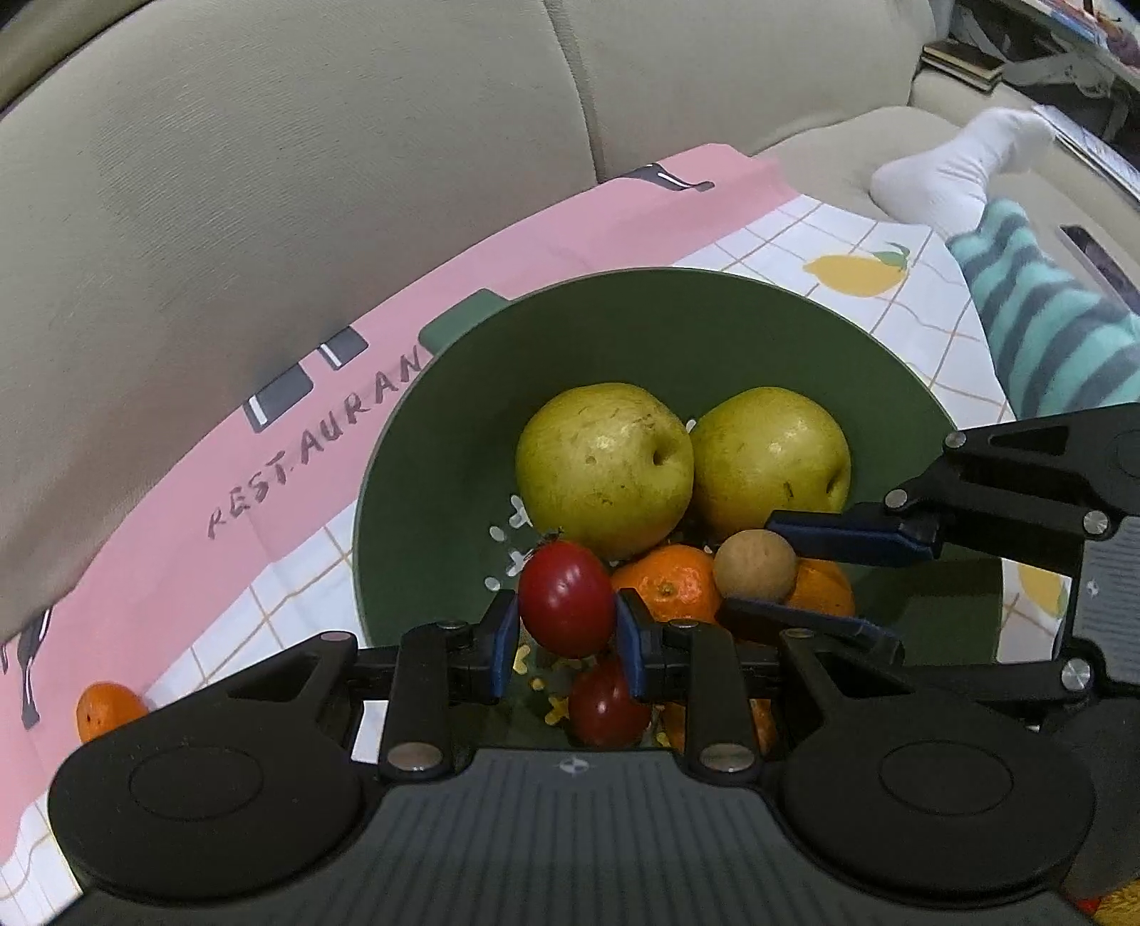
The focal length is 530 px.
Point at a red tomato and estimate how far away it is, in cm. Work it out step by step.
Location: (563, 583)
Edges: (562, 540), (569, 657)
Size in the image = sqrt((569 - 562)^2 + (657 - 540)^2) = 117 px
Real size: about 3.3 cm
Depth = focal length * real size / size in the image = 530 * 3.3 / 117 = 14.9 cm
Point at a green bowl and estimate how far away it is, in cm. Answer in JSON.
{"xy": [445, 535], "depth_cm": 17.7}
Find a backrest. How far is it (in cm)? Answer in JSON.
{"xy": [670, 75], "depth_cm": 35.4}
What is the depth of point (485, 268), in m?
0.313
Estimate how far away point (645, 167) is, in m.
0.372
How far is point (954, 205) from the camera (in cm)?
29.9
